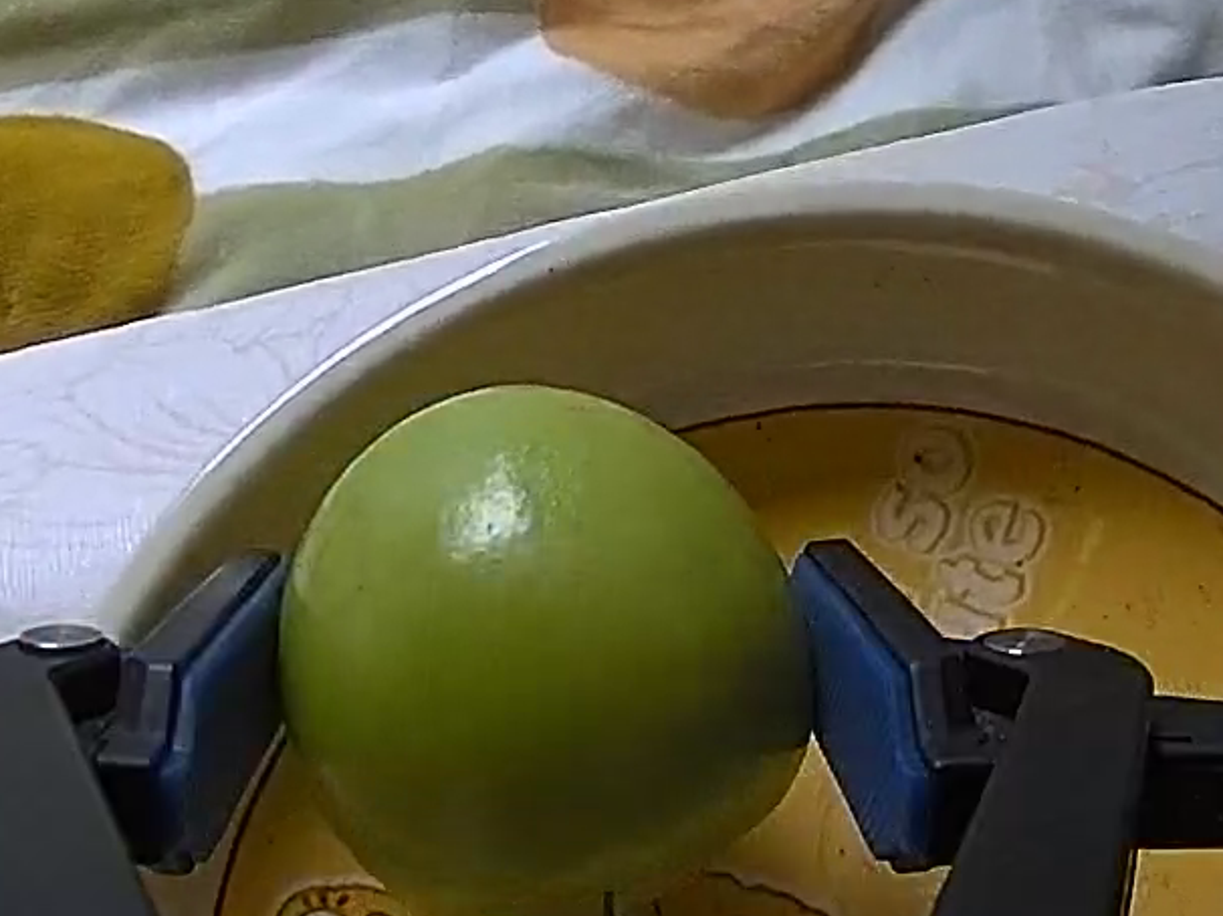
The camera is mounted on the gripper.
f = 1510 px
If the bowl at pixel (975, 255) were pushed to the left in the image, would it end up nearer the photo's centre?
Yes

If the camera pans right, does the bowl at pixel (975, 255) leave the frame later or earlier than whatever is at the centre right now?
Later

